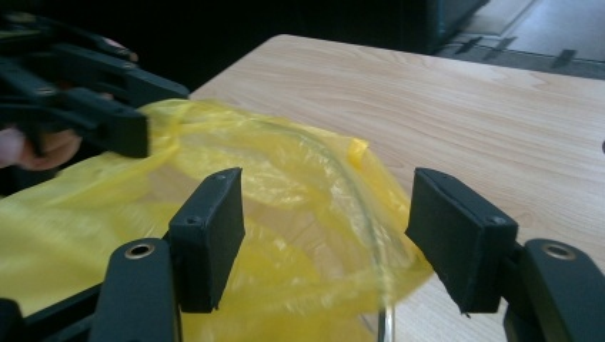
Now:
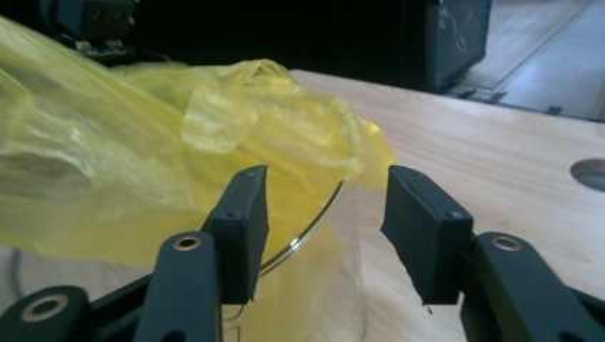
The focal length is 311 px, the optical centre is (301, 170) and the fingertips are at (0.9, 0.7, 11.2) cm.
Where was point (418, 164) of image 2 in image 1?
[424, 145]
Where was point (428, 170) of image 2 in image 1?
[435, 152]
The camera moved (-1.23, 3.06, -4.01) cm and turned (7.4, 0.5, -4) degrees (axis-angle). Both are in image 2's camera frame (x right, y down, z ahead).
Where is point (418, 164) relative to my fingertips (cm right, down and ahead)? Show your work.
Same point in image 1: (424, 145)
Lens distortion: small
Corrected for the turn = (424, 145) rotated by (-7.4, -0.5, 4) degrees = (421, 194)
Parallax in y = 194 − 164 = 30 px
Pixels from centre = 194 − 170 = 24 px
Depth = (focal length × move down − pixels from centre × move ahead) / parallax = (311 × 3.06 − 24 × (-4.01)) / 30 = (951.66 − (-96.24)) / 30 = 1047.9 / 30 = 34.9 cm
Right of the camera = (x − centre x) × depth / focal length = (418 − 301) × 34.9 / 311 = 13.1 cm
Down from the camera = (y − centre y) × depth / focal length = (164 − 170) × 34.9 / 311 = -0.7 cm
From the fingertips = (right, down, depth) − fingertips = (13.1, -0.7, 34.9) − (0.9, 0.7, 11.2) = (12.2, -1.4, 23.7) cm
Would closing now pinch that exact spot? no
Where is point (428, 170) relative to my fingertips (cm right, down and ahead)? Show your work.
Same point in image 1: (435, 152)
Lens distortion: small
Corrected for the turn = (435, 152) rotated by (-7.4, -0.5, 4) degrees = (432, 201)
Parallax in y = 201 − 170 = 31 px
Pixels from centre = 201 − 170 = 31 px
Depth = (focal length × move down − pixels from centre × move ahead) / parallax = (311 × 3.06 − 31 × (-4.01)) / 31 = (951.66 − (-124.31)) / 31 = 1075.97 / 31 = 34.7 cm
Right of the camera = (x − centre x) × depth / focal length = (428 − 301) × 34.7 / 311 = 14.2 cm
Down from the camera = (y − centre y) × depth / focal length = (170 − 170) × 34.7 / 311 = 0.0 cm
From the fingertips = (right, down, depth) − fingertips = (14.2, 0.0, 34.7) − (0.9, 0.7, 11.2) = (13.3, -0.7, 23.5) cm
Would closing now pinch that exact spot? no
